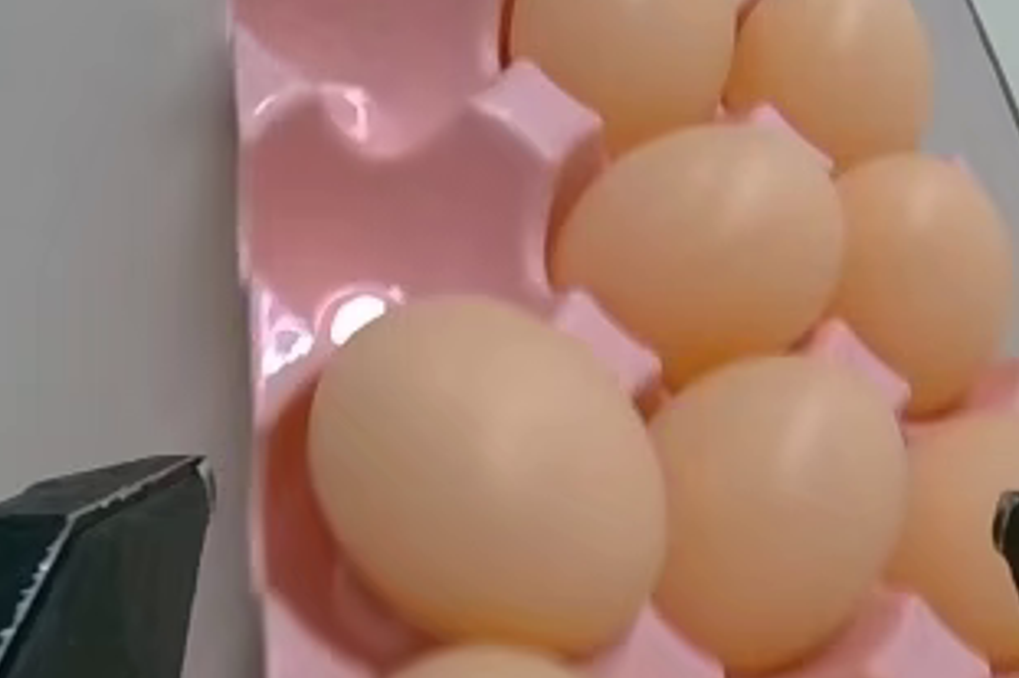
Estimate the egg near (x=486, y=483)'s real width, not how big it looks in the image.
(1) 3.6 inches
(2) 1.7 inches
(3) 2.5 inches
Answer:
2
